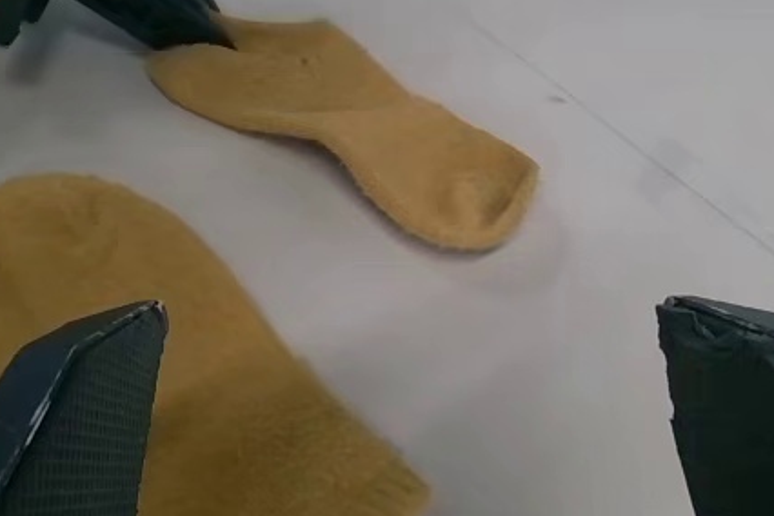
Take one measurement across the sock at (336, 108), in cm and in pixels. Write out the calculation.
True size ~ 13.8 cm
Edge pixels: (228, 49), (524, 213)
Apparent size = sqrt((524 - 228)**2 + (213 - 49)**2) = 338 px
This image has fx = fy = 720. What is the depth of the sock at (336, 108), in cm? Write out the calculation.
Distance from the camera = focal length * true size / apparent size = 720 * 13.8 / 338 = 29.4 cm
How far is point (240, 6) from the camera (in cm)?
32.4
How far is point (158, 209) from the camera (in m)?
0.223
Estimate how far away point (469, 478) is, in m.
0.194
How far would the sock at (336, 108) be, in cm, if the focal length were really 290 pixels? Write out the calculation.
Distance from the camera = focal length * true size / apparent size = 290 * 13.8 / 338 = 11.8 cm
